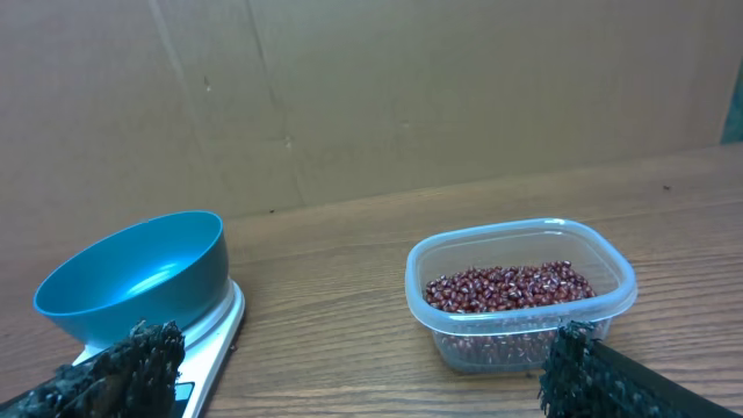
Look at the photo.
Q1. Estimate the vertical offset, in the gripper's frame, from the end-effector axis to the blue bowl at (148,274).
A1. Down 17.7 centimetres.

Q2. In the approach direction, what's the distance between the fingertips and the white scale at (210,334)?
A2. 20.1 centimetres.

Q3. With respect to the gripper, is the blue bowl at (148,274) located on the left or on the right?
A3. Left.

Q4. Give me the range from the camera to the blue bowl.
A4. 42.9 centimetres.

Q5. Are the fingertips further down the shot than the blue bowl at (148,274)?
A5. Yes.

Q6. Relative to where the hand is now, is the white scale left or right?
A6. Left.

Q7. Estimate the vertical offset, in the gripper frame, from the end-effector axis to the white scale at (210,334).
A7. Down 18.7 centimetres.

